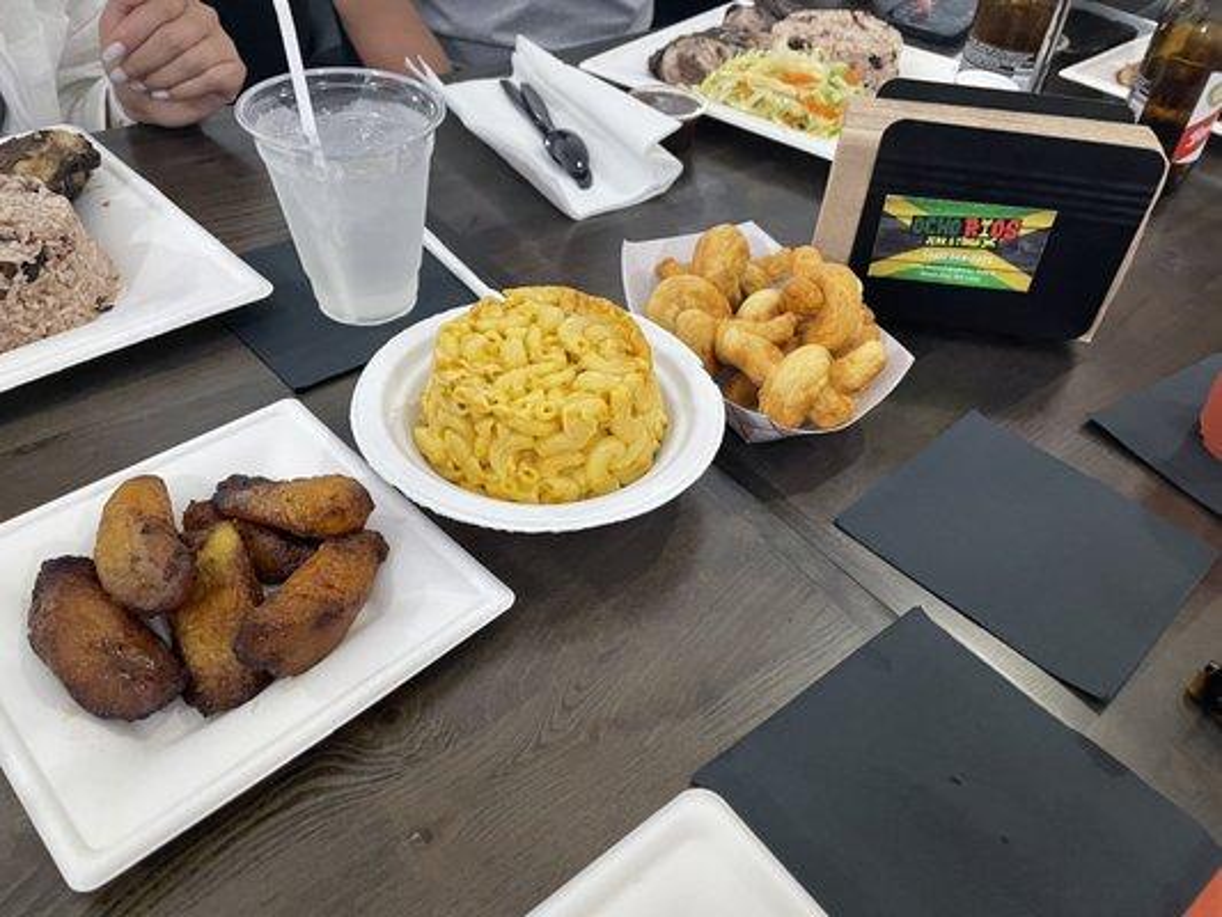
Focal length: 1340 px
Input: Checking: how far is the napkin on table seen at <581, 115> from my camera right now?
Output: About 84.4 centimetres from the camera.
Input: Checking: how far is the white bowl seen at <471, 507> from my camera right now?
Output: About 52.5 centimetres from the camera.
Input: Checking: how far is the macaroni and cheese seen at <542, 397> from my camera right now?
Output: About 53.7 centimetres from the camera.
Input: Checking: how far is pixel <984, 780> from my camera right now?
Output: About 49.2 centimetres from the camera.
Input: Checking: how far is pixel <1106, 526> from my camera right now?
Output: About 59.0 centimetres from the camera.
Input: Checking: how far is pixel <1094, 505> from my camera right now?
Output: About 60.0 centimetres from the camera.
